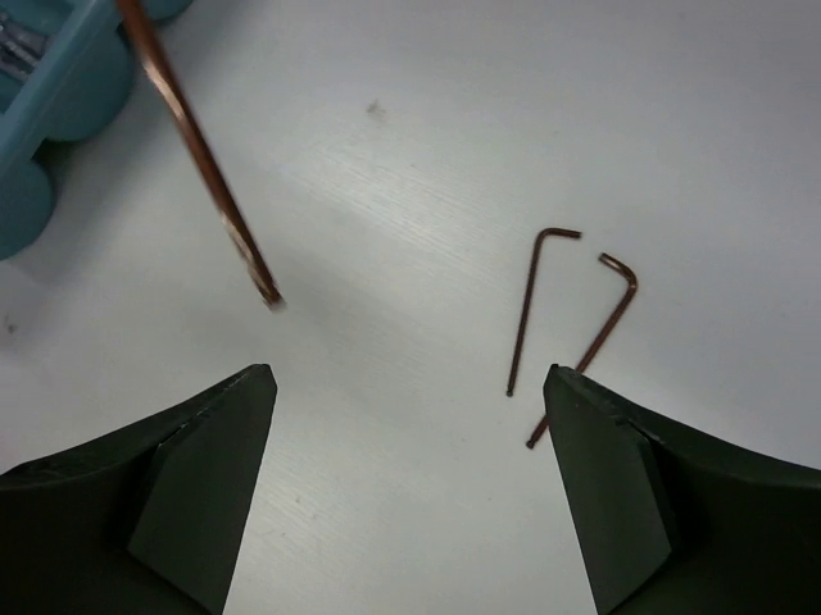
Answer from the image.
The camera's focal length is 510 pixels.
The approach-axis offset between the TCP and the tray at [45, 90] is 250mm.
To center on the tray at [45, 90], the arm must translate left.
